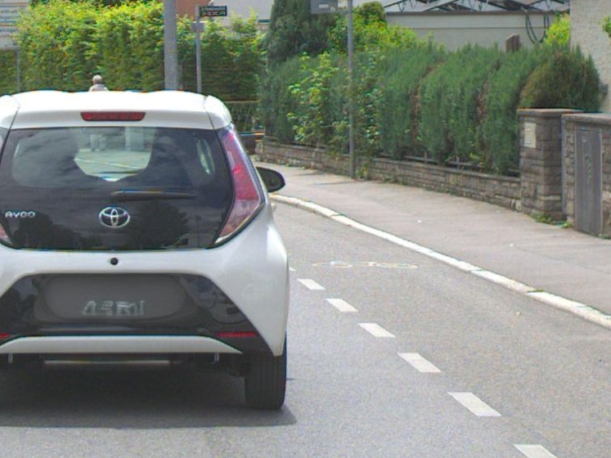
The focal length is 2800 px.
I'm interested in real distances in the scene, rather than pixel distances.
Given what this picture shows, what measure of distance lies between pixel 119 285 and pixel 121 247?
0.18m

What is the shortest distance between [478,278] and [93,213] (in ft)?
33.6

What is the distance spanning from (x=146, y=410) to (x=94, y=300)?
863 mm

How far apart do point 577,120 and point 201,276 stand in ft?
58.8

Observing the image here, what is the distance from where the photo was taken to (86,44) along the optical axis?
234 ft

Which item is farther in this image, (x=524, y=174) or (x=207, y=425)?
(x=524, y=174)

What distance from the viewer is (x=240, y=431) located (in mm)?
12197

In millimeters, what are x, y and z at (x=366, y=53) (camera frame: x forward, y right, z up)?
(45417, 999, 2825)

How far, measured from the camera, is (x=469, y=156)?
3562 cm

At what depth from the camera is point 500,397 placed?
13.8 meters

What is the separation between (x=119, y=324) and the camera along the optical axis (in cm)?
1206

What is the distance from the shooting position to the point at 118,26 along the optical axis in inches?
2687

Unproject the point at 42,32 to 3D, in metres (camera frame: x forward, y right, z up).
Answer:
(78.50, -7.39, 5.49)

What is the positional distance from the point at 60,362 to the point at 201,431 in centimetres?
70

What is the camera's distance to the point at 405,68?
40544 millimetres

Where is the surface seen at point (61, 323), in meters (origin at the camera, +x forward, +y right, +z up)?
(12.05, -1.05, -0.40)

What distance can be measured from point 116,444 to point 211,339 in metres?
0.67

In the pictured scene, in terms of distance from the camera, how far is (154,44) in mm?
63457

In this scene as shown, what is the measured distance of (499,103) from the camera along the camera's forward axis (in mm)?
33685
